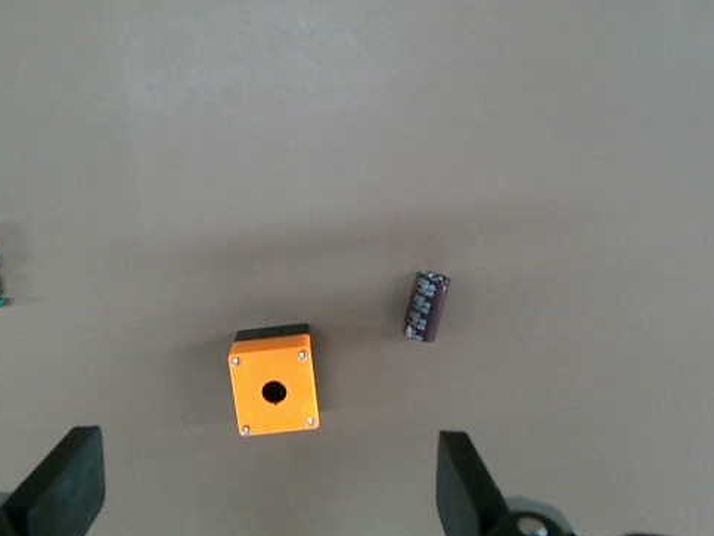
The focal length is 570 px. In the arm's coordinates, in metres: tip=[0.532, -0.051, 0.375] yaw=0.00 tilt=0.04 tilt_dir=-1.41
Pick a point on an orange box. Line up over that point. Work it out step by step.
Orange box: at (269, 359)
Where the gripper would land: (295, 237)
Offset right in the picture ≈ -0.025 m
Offset up in the picture ≈ -0.100 m
Picture right, in the arm's axes = (cos(yaw), sin(yaw)) = (cos(0.00), sin(0.00)) = (1.000, 0.000)
Picture up, in the arm's axes = (-sin(yaw), cos(yaw)) = (0.000, 1.000)
Move = offset right * picture right + offset up * picture up = -0.025 * (1.000, 0.000) + (-0.100) * (0.000, 1.000) = (-0.025, -0.100) m
New position = tip + move = (0.532, -0.051) + (-0.025, -0.100) = (0.507, -0.151) m
Length of the move = sqrt((-0.025)^2 + (-0.100)^2) = 0.103 m
Already lined up (within 0.02 m)? 0.103 >= 0.02, so no
